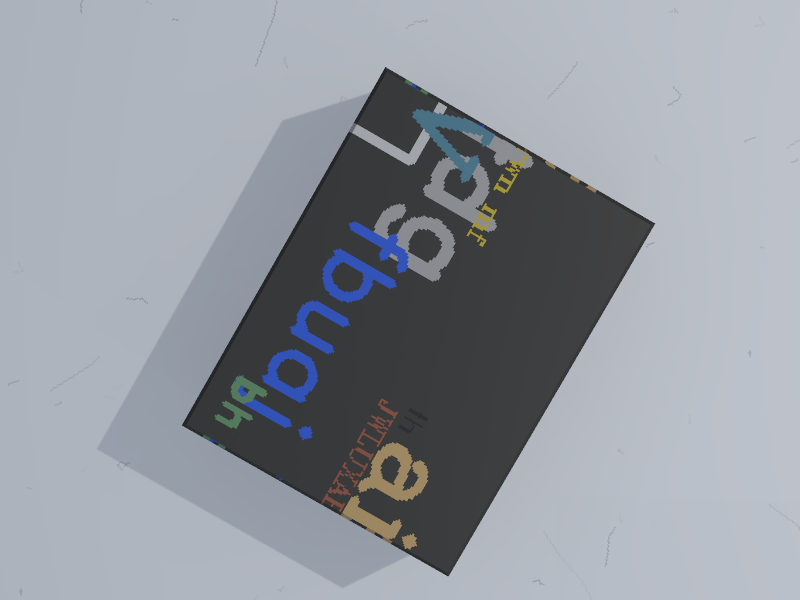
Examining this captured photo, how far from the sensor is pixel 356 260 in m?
0.216

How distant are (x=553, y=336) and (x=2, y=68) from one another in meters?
0.136

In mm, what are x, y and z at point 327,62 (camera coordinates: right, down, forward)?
(-16, -53, 243)

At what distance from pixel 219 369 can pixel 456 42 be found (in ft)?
0.296

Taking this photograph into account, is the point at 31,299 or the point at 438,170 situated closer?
the point at 438,170

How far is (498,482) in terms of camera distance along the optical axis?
0.716ft

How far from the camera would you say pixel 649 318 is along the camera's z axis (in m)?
0.246

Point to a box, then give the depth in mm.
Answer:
(417, 322), 217 mm

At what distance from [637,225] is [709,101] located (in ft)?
0.151

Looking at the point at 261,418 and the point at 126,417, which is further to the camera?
the point at 126,417

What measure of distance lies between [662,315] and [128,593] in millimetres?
138

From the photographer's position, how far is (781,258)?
0.245 metres

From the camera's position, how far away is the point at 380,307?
217 mm

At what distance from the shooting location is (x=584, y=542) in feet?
0.815

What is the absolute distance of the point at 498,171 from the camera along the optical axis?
215 mm

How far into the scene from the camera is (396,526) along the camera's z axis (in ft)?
0.718

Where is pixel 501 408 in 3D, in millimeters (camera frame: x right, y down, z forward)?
(20, 22, 218)
